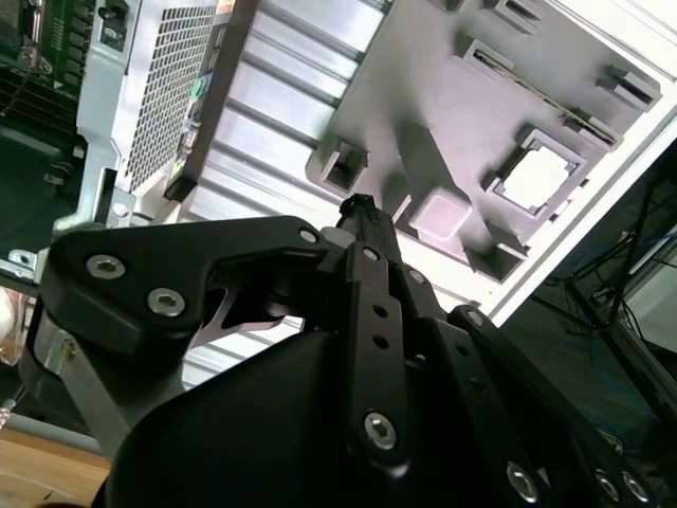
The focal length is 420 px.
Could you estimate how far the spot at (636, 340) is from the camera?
Roughly 1125 mm from the viewpoint.

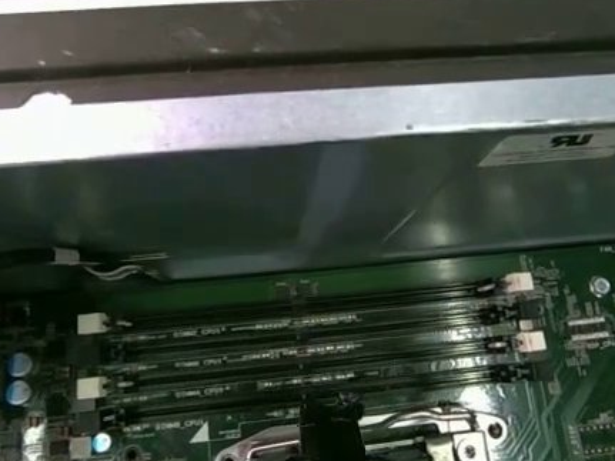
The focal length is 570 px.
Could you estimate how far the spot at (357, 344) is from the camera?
Roughly 209 mm from the viewpoint.

